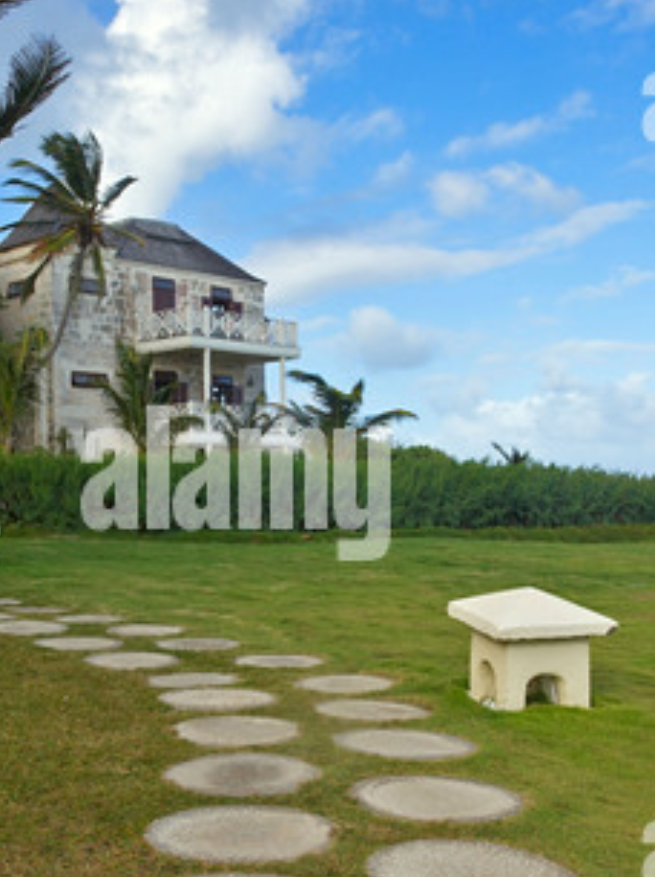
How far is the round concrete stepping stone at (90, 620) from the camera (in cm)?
628.9
